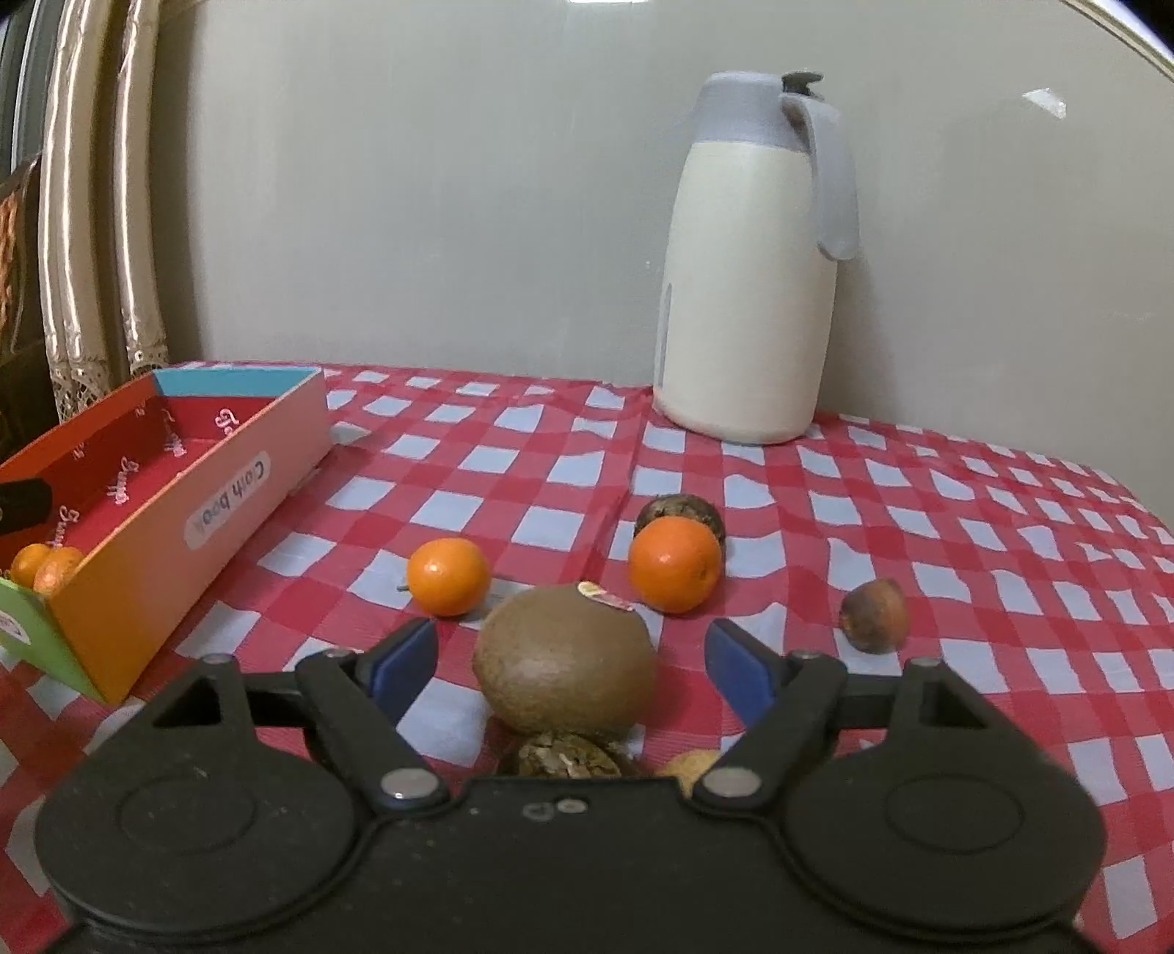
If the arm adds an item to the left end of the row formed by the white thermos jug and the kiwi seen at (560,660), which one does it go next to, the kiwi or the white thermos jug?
The kiwi.
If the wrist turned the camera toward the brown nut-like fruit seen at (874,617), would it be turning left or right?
Right.
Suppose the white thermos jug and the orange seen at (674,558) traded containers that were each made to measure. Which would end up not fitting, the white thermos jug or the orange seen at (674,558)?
The white thermos jug.
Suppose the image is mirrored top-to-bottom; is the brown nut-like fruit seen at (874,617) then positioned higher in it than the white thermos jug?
Yes.
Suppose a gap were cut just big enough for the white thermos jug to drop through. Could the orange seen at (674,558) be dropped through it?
Yes.
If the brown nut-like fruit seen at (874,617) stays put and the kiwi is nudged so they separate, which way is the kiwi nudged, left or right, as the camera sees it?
Left.
